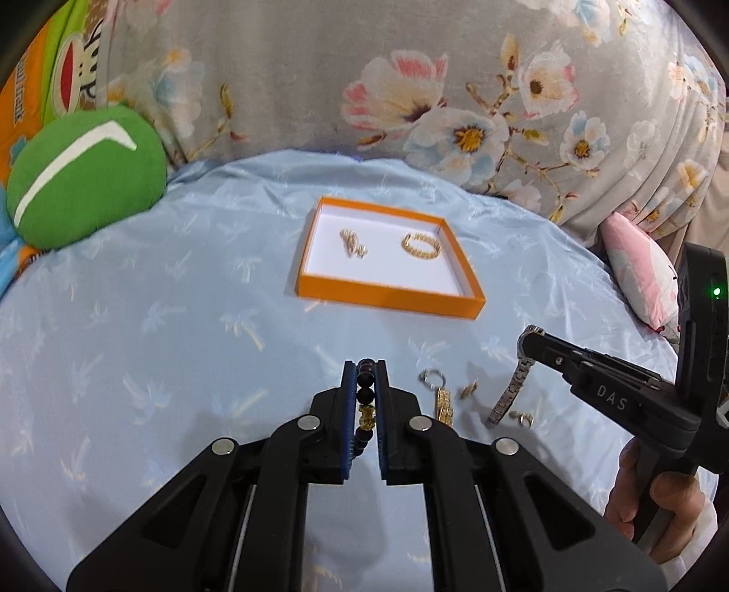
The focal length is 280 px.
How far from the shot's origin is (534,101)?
38.8cm

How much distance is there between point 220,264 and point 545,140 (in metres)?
0.668

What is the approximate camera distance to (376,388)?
0.101 meters

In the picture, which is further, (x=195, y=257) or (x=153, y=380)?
(x=195, y=257)

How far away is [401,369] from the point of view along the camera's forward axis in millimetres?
242

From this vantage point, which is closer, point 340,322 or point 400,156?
point 340,322

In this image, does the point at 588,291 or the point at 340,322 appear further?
the point at 588,291

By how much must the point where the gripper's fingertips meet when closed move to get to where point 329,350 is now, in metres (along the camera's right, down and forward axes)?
(-0.031, 0.014, 0.112)

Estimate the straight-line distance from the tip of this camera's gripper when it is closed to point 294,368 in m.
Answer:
0.109

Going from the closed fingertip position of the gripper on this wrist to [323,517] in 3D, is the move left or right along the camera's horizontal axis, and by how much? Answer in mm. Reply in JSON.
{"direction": "left", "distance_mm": 26}

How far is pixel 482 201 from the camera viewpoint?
22.45 inches

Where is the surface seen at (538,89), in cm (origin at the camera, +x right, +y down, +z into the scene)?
(34.9, -41.4, 36.5)

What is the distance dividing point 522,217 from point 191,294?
0.662m

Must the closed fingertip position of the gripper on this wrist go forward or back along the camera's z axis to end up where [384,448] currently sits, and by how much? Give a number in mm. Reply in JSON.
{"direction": "back", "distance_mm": 61}

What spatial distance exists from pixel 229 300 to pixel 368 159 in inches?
15.93

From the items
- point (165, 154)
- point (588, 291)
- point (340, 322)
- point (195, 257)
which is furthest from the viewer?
point (588, 291)

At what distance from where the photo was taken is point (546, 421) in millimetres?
215

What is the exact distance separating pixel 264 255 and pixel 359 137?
0.316 metres

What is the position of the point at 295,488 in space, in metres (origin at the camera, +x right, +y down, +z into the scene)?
(-0.015, 0.041, 0.048)

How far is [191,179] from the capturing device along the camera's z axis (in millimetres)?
458

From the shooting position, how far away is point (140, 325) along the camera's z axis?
0.205 metres

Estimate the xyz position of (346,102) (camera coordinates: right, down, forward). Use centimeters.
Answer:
(-3.3, -34.7, 41.7)

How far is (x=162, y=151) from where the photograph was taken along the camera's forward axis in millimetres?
390

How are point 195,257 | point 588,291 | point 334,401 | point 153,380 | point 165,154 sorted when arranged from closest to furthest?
point 334,401 < point 153,380 < point 195,257 < point 165,154 < point 588,291

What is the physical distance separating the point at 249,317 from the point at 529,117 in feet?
2.039

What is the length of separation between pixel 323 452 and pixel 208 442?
142 mm

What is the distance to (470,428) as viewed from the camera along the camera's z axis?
205mm
